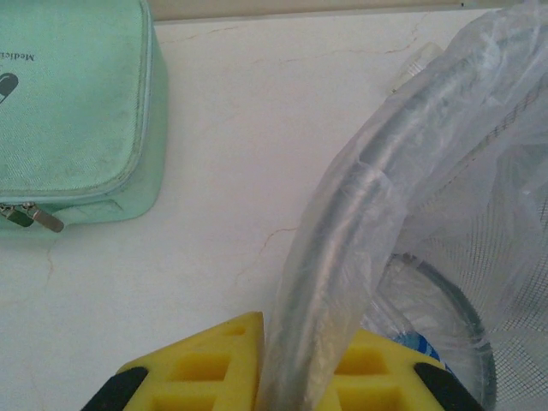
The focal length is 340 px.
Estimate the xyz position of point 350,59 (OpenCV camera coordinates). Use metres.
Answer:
(0.099, -0.190, 0.438)

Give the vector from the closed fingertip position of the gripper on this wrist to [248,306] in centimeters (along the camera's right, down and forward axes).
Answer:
(-2.7, 6.6, 23.8)

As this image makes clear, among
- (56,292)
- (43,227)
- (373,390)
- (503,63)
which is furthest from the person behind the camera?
(56,292)

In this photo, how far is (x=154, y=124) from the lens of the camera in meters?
0.32

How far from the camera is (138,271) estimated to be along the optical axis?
13.12 inches

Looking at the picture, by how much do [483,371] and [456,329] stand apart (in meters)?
0.04

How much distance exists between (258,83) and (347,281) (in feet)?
1.25

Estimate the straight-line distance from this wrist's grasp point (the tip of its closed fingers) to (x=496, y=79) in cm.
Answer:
9.6

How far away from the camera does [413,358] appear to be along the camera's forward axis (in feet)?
0.21

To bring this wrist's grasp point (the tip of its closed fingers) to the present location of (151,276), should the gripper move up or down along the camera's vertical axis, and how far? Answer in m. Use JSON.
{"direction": "down", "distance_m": 0.036}

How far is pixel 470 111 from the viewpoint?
95 mm

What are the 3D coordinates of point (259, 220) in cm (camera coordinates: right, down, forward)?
(-1.7, 1.6, 36.0)

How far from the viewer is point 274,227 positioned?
359 millimetres

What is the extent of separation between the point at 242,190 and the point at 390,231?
0.969ft

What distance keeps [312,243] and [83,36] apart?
0.34m

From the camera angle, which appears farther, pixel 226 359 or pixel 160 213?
pixel 160 213

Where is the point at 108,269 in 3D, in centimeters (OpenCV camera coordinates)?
(-16.4, 6.4, 33.1)

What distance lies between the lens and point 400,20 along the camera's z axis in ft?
1.53

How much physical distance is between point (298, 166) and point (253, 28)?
0.669 feet

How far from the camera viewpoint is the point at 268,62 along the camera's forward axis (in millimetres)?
425

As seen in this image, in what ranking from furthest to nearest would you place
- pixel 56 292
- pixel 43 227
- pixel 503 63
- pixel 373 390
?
pixel 56 292, pixel 43 227, pixel 503 63, pixel 373 390

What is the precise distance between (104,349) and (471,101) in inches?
13.52

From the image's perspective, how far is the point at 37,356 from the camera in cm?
30.2

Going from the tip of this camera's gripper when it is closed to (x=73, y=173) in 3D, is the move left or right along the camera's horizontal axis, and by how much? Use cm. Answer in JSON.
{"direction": "left", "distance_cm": 16.3}

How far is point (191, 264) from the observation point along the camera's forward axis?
0.34 m

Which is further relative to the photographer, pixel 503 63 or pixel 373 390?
pixel 503 63

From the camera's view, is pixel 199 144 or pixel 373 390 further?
pixel 199 144
